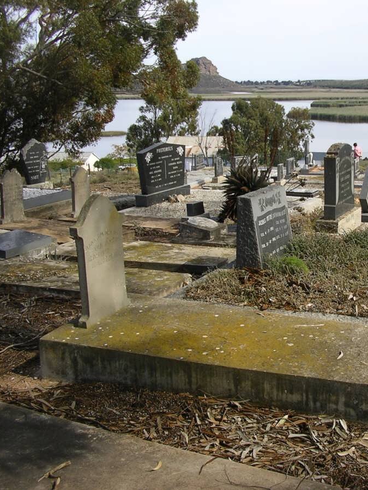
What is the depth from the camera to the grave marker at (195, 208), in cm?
1004.4
